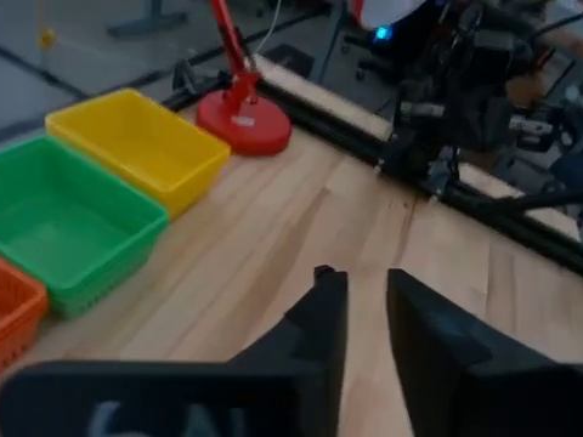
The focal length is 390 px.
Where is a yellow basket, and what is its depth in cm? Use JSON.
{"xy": [154, 149], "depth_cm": 49.3}
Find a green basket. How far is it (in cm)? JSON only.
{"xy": [55, 213], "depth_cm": 38.7}
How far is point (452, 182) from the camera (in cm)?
70.1
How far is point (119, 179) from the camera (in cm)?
38.5
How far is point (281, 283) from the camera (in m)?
0.436
